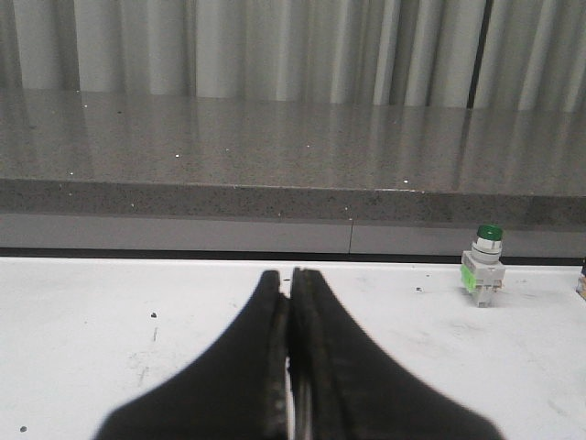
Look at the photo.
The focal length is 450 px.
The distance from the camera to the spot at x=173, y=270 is 51.1 centimetres.
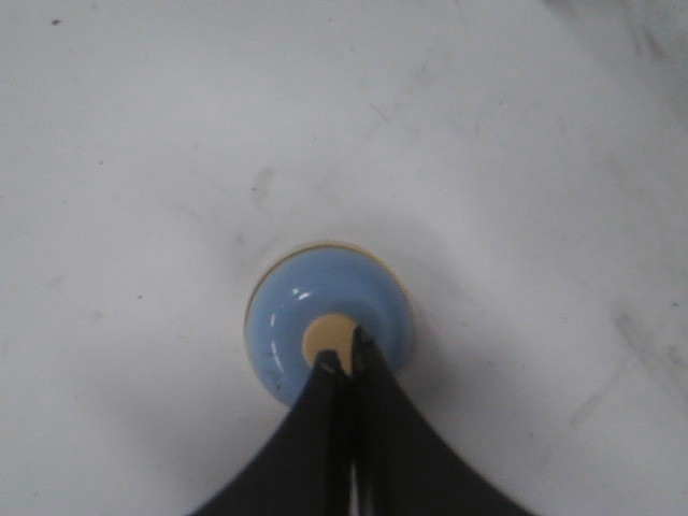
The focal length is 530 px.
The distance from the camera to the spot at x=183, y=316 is 20.1 centimetres.
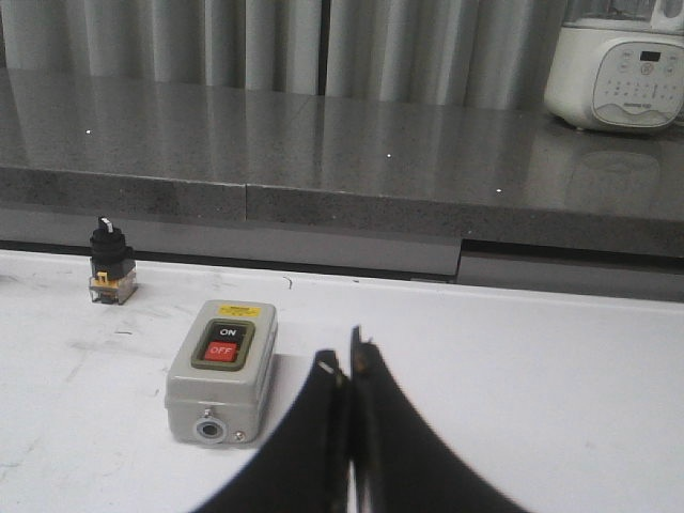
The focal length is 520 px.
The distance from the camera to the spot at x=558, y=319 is 50.8 centimetres.
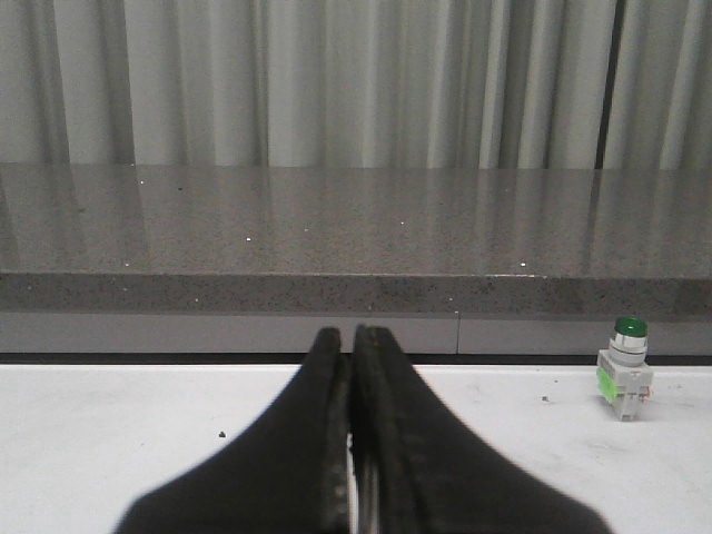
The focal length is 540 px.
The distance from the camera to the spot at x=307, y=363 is 10.5 centimetres.
